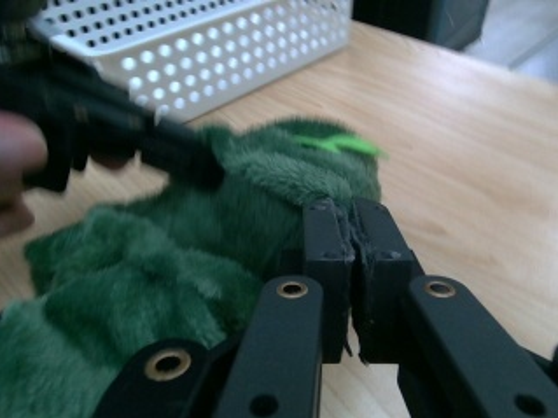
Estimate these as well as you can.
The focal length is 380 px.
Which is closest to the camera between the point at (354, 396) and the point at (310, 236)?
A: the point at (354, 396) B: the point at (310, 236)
B

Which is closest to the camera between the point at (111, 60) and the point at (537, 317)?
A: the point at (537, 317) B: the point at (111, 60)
A

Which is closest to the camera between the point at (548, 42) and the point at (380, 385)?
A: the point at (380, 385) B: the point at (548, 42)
A

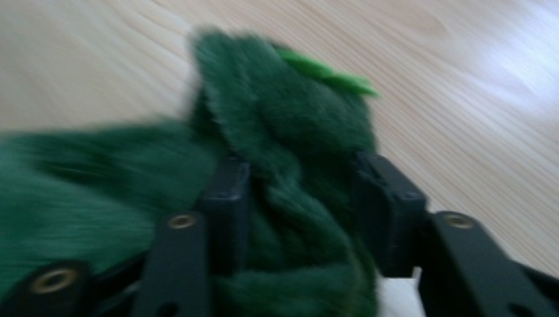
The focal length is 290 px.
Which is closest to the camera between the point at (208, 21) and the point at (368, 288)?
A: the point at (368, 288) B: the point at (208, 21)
A

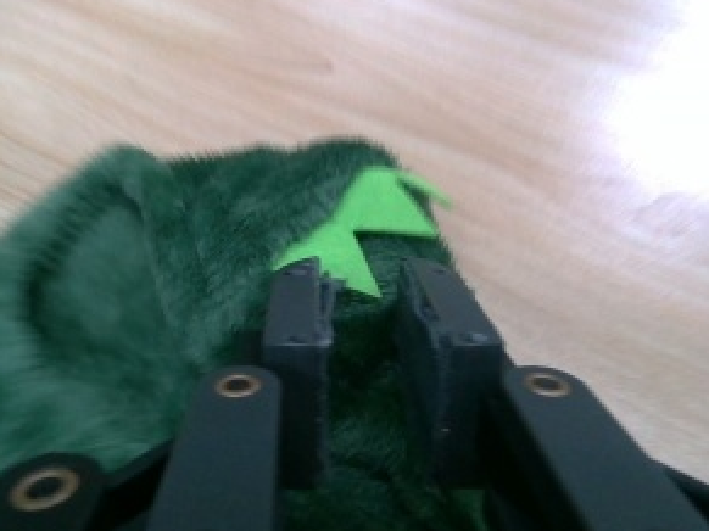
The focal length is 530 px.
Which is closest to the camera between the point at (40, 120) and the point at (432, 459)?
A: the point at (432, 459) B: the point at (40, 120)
A

